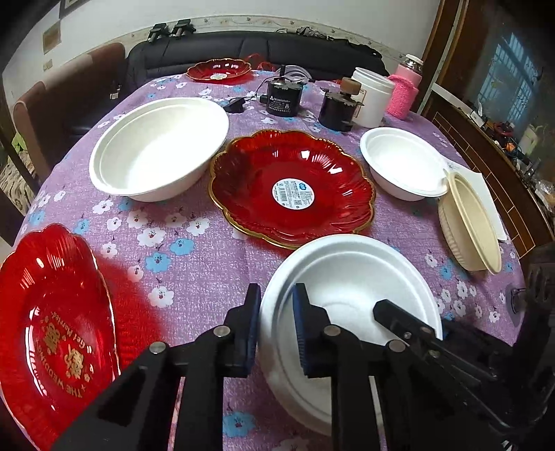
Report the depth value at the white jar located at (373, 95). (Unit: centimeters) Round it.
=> ~29 centimeters.
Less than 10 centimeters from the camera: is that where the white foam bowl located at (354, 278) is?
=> No.
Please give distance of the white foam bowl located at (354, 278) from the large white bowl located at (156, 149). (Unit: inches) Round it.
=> ~10 inches.
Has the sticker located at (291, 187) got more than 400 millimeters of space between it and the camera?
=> No.
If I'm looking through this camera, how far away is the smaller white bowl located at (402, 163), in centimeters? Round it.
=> ~26 centimeters.
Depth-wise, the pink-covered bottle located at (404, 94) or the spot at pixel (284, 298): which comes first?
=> The spot at pixel (284, 298).
